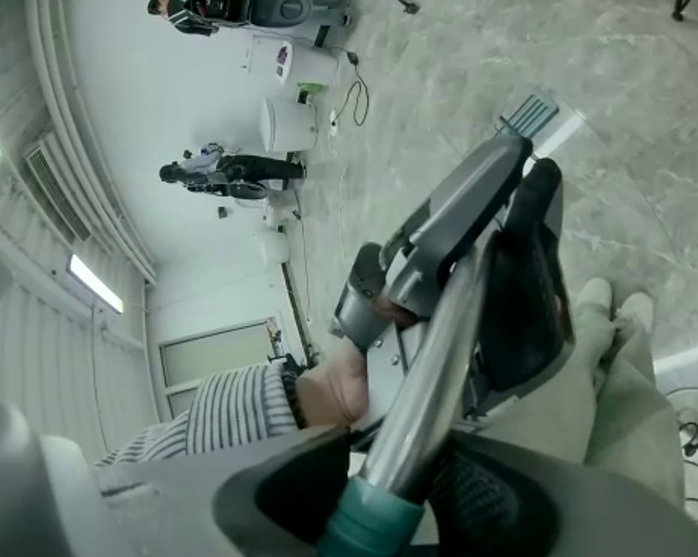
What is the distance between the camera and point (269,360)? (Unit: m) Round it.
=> 3.6
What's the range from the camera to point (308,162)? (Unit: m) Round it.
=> 2.5
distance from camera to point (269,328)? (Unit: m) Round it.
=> 4.0
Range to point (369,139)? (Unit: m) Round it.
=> 1.4
